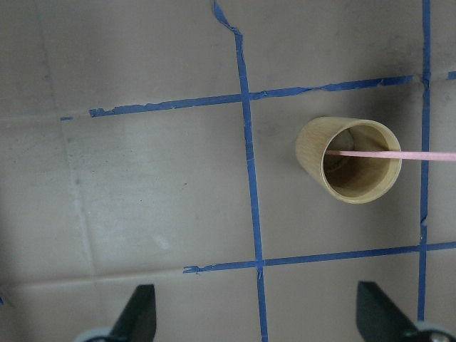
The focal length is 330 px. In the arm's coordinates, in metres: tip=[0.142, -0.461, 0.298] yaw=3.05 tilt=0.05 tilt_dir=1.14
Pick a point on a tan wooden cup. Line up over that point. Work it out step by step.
Tan wooden cup: at (355, 179)
Where the gripper would land: (242, 182)
Error right in the image ≈ 0.130 m
Error up in the image ≈ 0.015 m
Image right, in the arm's axes = (cos(yaw), sin(yaw)) = (cos(3.05), sin(3.05)) = (-0.996, 0.091)
Image up, in the arm's axes = (-sin(yaw), cos(yaw)) = (-0.091, -0.996)
Move = error right · image right + error up · image up = 0.130 · (-0.996, 0.091) + 0.015 · (-0.091, -0.996) = (-0.131, -0.003) m
New position = tip + move = (0.142, -0.461) + (-0.131, -0.003) = (0.011, -0.464) m
Length of the move = √((-0.131)² + (-0.003)²) = 0.131 m
Lined up before moving (within 0.02 m)? 0.131 ≥ 0.02, so no
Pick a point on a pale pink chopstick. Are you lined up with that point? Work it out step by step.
Pale pink chopstick: at (392, 154)
Where the gripper would land: (242, 182)
Error right in the image ≈ 0.144 m
Error up in the image ≈ 0.049 m
Image right, in the arm's axes = (cos(yaw), sin(yaw)) = (cos(3.05), sin(3.05)) = (-0.996, 0.091)
Image up, in the arm's axes = (-sin(yaw), cos(yaw)) = (-0.091, -0.996)
Move = error right · image right + error up · image up = 0.144 · (-0.996, 0.091) + 0.049 · (-0.091, -0.996) = (-0.148, -0.036) m
New position = tip + move = (0.142, -0.461) + (-0.148, -0.036) = (-0.006, -0.497) m
Length of the move = √((-0.148)² + (-0.036)²) = 0.152 m
Lined up (within 0.02 m)? 0.152 ≥ 0.02, so no
